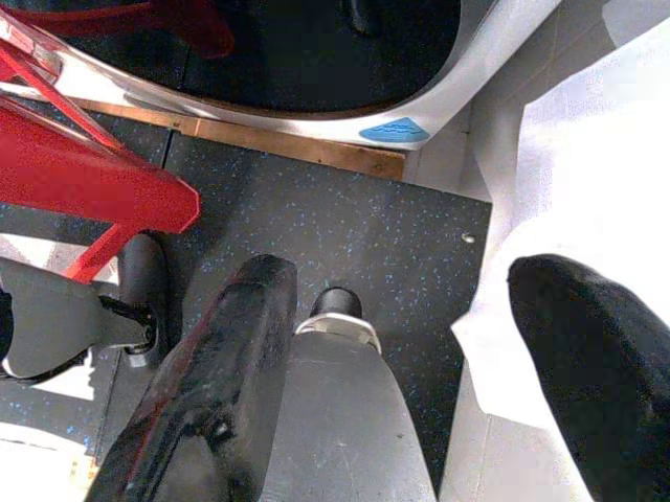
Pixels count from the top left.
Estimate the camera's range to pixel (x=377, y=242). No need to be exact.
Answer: 25 in
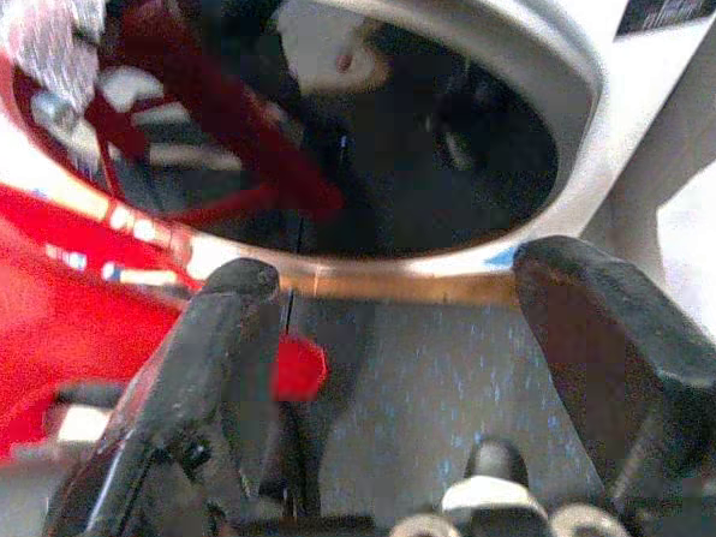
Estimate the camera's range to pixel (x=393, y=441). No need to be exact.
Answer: 25 in
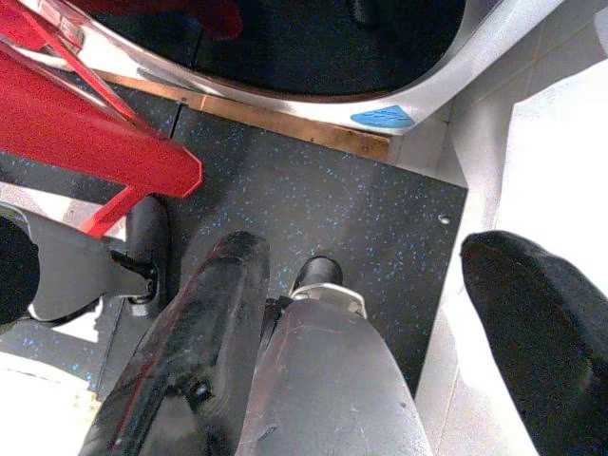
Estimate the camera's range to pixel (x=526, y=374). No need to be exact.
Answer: 3 in
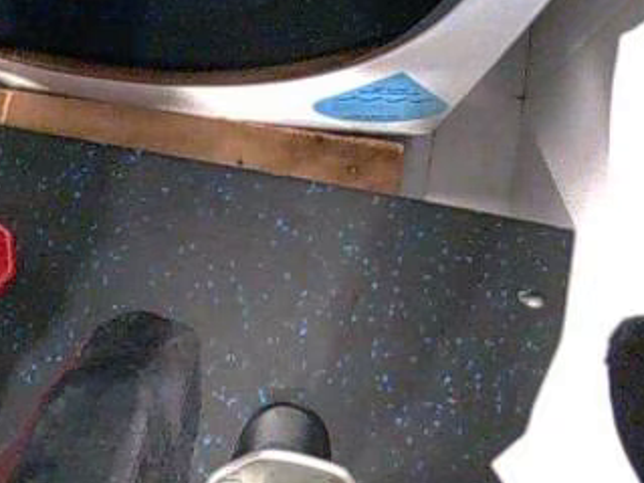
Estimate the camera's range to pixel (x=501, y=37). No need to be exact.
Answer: 21 in
